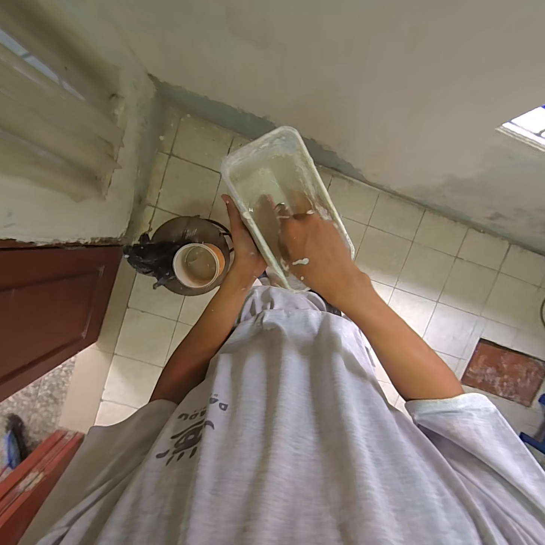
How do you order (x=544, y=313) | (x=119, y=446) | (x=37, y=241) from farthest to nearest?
(x=544, y=313), (x=37, y=241), (x=119, y=446)

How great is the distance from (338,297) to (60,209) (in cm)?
105.6

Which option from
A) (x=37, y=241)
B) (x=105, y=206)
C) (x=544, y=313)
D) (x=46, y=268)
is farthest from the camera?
(x=544, y=313)

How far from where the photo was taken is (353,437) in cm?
21.3

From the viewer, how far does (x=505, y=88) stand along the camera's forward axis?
29.73 inches

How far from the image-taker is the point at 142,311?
4.932ft

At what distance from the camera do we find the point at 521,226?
4.161ft

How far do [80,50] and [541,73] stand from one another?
1.337 metres

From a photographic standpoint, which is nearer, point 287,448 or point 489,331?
point 287,448

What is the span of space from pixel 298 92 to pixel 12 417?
2413mm

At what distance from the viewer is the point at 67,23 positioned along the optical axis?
29.97 inches

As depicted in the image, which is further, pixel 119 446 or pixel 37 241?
pixel 37 241

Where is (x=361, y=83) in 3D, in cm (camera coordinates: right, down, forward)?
(37.7, -80.2, 107.6)

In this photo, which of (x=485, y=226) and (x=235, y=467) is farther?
(x=485, y=226)

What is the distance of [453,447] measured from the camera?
0.277 m

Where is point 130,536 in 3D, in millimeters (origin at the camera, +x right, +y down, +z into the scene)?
(-93, 173, 166)

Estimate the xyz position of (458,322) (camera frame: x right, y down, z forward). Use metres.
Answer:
(1.200, 0.320, 1.640)

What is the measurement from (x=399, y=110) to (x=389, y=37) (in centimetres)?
24.2

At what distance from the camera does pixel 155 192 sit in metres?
1.436

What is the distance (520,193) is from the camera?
1065 mm

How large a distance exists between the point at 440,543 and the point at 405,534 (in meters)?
0.021

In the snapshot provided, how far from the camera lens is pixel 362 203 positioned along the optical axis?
1518 mm

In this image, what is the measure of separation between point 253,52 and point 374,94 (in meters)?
0.558
